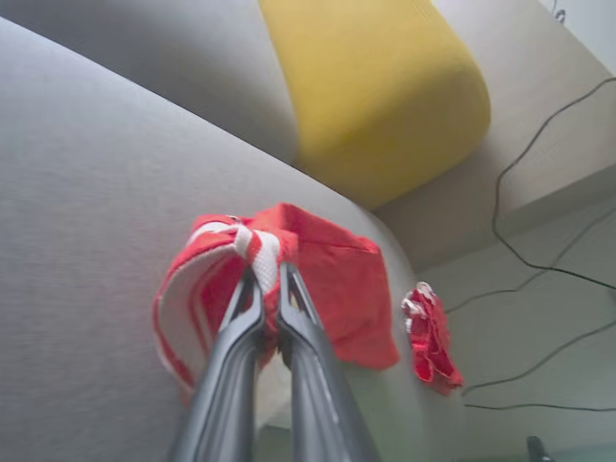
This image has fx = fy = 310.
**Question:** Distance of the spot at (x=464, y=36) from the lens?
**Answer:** Maybe 90.1 cm.

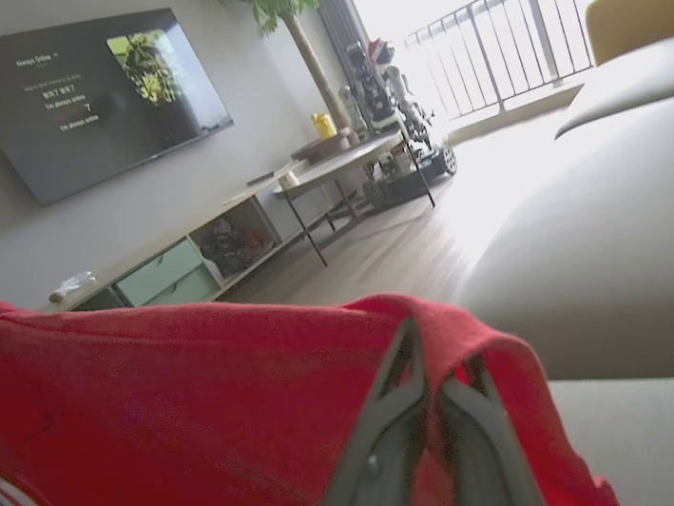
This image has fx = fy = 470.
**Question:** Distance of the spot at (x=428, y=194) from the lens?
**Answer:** Maybe 285.9 cm.

